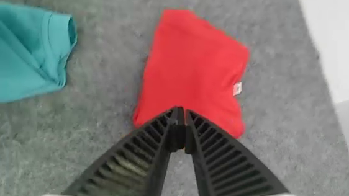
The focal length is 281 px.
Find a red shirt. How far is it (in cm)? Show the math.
Pixel: (192, 69)
Endpoints: (145, 66), (241, 77)
Apparent size = sqrt((241 - 145)**2 + (77 - 66)**2) = 97 px
Physical size ~ 12.6 cm
Distance from the camera = focal length * physical size / apparent size = 281 * 12.6 / 97 = 36.5 cm
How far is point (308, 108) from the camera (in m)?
0.476
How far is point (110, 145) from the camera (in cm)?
32.1
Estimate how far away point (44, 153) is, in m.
0.293
